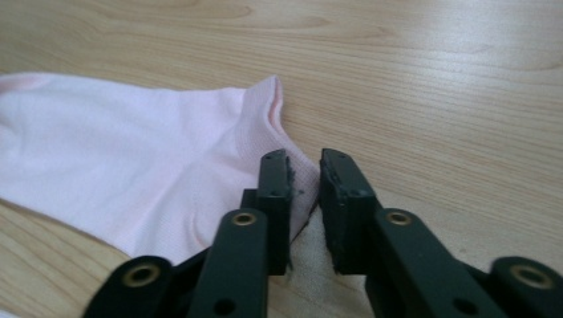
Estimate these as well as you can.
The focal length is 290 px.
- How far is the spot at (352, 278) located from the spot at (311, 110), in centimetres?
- The distance is about 7.4 cm.
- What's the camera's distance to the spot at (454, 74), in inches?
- The camera is 5.3 in from the spot at (454, 74).
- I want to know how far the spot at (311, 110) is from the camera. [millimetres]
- Looks like 135 mm.
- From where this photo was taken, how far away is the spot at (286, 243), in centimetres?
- 7.5 cm.
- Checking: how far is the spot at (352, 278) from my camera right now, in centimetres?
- The depth is 9.6 cm.
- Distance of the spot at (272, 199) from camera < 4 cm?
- no
